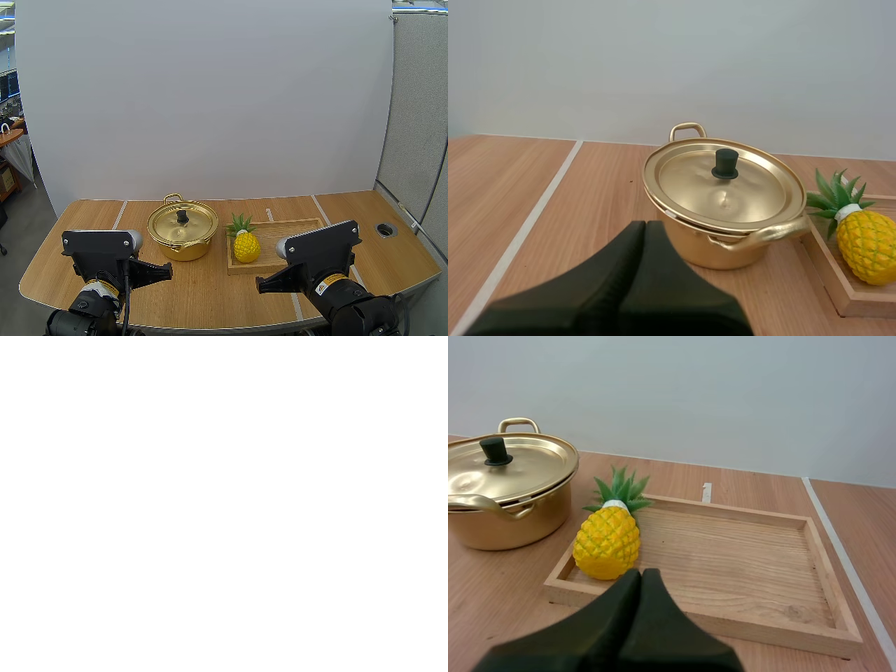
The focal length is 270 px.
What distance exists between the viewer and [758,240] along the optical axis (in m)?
0.21

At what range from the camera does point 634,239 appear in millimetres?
101

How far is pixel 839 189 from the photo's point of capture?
0.30m

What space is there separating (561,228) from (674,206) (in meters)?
0.15

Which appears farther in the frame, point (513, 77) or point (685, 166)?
point (513, 77)

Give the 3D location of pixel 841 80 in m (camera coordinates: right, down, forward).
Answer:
(0.268, -0.135, 0.436)

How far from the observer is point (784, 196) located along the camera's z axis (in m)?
0.28

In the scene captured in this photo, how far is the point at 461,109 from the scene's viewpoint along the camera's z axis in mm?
460

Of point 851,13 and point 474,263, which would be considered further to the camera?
point 851,13

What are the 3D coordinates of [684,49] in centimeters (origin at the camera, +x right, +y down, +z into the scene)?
(1.4, -17.3, 41.1)

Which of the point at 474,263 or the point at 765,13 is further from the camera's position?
the point at 765,13

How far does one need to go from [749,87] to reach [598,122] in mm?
263

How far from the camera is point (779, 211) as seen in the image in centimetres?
25.2

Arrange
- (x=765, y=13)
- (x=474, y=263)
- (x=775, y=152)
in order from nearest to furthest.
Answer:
(x=474, y=263)
(x=765, y=13)
(x=775, y=152)

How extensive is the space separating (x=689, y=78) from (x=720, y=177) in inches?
8.55

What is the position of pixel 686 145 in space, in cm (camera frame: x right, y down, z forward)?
(1.5, -2.2, 34.1)

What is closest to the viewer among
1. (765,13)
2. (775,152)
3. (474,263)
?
(474,263)

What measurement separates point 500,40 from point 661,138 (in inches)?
11.30

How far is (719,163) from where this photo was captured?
0.913 ft

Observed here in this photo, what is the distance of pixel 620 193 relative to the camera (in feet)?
1.22

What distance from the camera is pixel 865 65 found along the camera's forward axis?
42.4 centimetres

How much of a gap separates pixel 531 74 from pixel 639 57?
0.574 feet

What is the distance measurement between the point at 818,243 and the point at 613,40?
0.38 m
